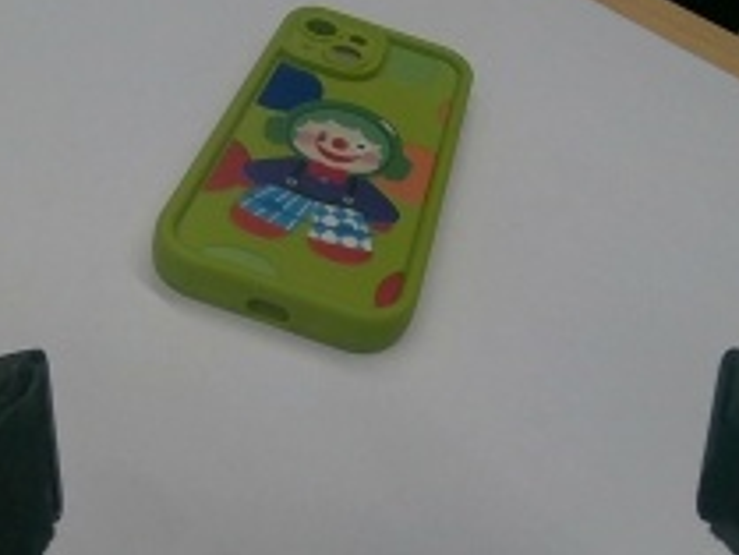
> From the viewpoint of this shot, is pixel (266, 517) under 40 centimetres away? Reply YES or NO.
YES.
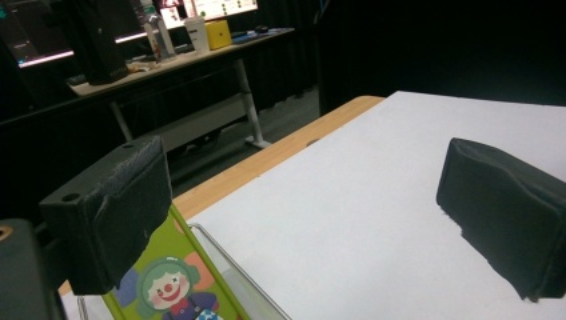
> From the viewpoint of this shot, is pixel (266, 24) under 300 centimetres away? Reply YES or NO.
YES.
